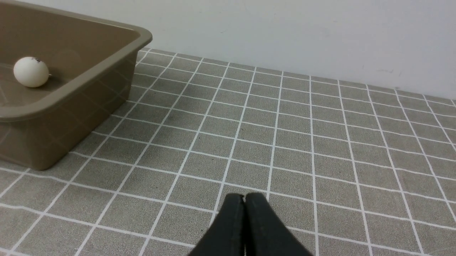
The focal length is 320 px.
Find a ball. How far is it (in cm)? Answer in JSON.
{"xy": [30, 72], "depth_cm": 41.5}
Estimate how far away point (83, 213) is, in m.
0.302
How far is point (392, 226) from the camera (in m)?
0.094
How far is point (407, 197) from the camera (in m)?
0.359
